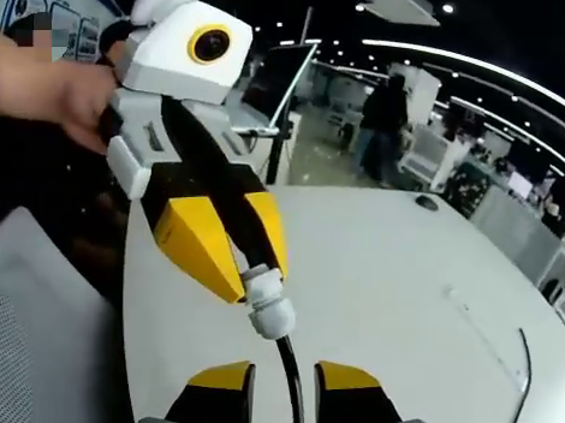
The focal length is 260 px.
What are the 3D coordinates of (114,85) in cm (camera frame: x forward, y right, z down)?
(11.7, -10.0, -8.1)

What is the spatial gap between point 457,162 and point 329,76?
319.8 centimetres

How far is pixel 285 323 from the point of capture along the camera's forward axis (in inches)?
3.95

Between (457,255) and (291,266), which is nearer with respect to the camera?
(291,266)

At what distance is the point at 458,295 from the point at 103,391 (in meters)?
0.657

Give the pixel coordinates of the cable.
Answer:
(296, 404)

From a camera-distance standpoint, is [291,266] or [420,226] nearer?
[291,266]

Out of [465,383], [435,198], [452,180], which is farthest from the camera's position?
[452,180]

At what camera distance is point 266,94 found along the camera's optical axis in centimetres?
64.7

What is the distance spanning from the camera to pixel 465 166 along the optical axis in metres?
2.261

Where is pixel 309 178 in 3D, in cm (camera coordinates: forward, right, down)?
(290.4, 31.1, -38.3)

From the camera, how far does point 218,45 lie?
12.3cm

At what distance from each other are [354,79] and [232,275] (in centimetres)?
523.0

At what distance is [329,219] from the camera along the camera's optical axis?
1.932ft

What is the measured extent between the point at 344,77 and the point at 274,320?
17.258 feet

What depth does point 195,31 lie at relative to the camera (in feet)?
0.357

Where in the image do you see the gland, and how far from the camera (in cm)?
[272,301], 10.3 cm

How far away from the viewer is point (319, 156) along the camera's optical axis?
12.381 feet

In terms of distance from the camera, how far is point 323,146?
4.246 metres
